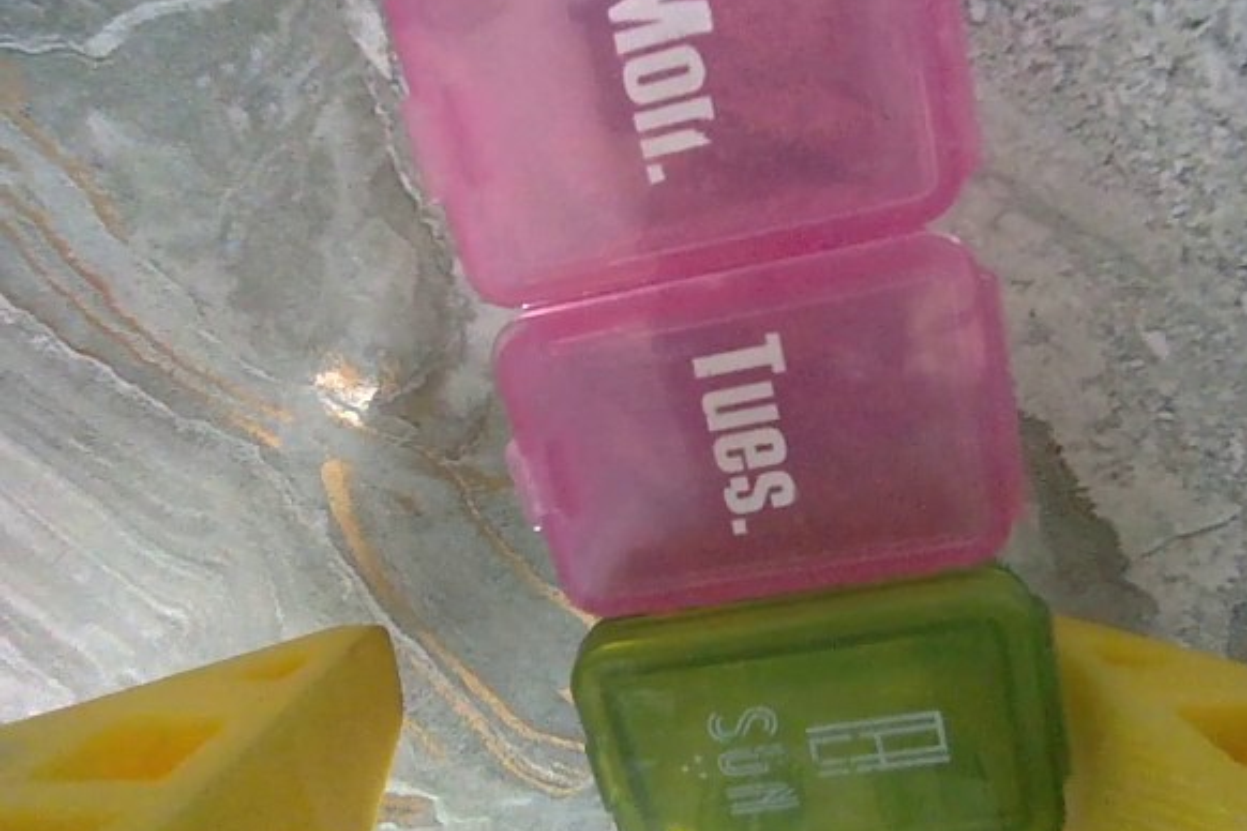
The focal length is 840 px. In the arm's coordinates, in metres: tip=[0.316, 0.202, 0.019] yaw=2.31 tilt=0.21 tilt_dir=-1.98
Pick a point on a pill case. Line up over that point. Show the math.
Pill case: at (879, 718)
Where the gripper would land: (698, 660)
Gap right in the picture: about 0.017 m
Gap up in the picture: about 0.009 m, after correcting for the viewing angle (in raw pixels, the point is below the landing spot)
Picture right, in the arm's axes = (cos(yaw), sin(yaw)) = (cos(2.31), sin(2.31)) = (-0.674, 0.739)
Picture up, in the arm's axes = (-sin(yaw), cos(yaw)) = (-0.739, -0.674)
Move = gap right * picture right + gap up * picture up = 0.017 * (-0.674, 0.739) + 0.009 * (-0.739, -0.674) = (-0.018, 0.006) m
New position = tip + move = (0.316, 0.202) + (-0.018, 0.006) = (0.298, 0.208) m
Distance to move = sqrt((-0.018)^2 + 0.006^2) = 0.019 m
Lined up to begin with (within 0.02 m)? 0.019 < 0.02, so yes
